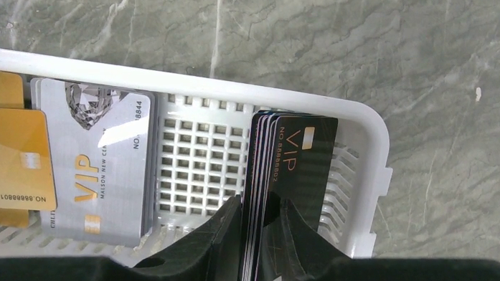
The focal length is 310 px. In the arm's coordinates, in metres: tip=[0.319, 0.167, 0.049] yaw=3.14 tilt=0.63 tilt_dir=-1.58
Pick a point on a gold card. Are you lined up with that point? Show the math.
Gold card: pixel (7, 169)
Going straight down, the gripper lands at: (259, 203)
Offset right in the image ≈ -0.134 m
Offset up in the image ≈ 0.013 m
Image right, in the arm's axes = (cos(yaw), sin(yaw)) = (cos(3.14), sin(3.14)) = (-1.000, 0.002)
Image up, in the arm's axes = (-sin(yaw), cos(yaw)) = (-0.002, -1.000)
Move = offset right × image right + offset up × image up = -0.134 × (-1.000, 0.002) + 0.013 × (-0.002, -1.000) = (0.134, -0.013) m
Goal = tip + move = (0.319, 0.167) + (0.134, -0.013) = (0.453, 0.154) m
Length of the move = √(0.134² + (-0.013)²) = 0.135 m
Lined up (within 0.02 m)? 0.135 ≥ 0.02, so no
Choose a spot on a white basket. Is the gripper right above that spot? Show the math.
White basket: pixel (208, 107)
Going straight down, the gripper lands at: (259, 203)
Offset right in the image ≈ -0.030 m
Offset up in the image ≈ 0.043 m
Image right, in the arm's axes = (cos(yaw), sin(yaw)) = (cos(3.14), sin(3.14)) = (-1.000, 0.002)
Image up, in the arm's axes = (-sin(yaw), cos(yaw)) = (-0.002, -1.000)
Move = offset right × image right + offset up × image up = -0.030 × (-1.000, 0.002) + 0.043 × (-0.002, -1.000) = (0.030, -0.043) m
Goal = tip + move = (0.319, 0.167) + (0.030, -0.043) = (0.349, 0.124) m
Length of the move = √(0.030² + (-0.043)²) = 0.052 m
Lined up (within 0.02 m)? 0.052 ≥ 0.02, so no
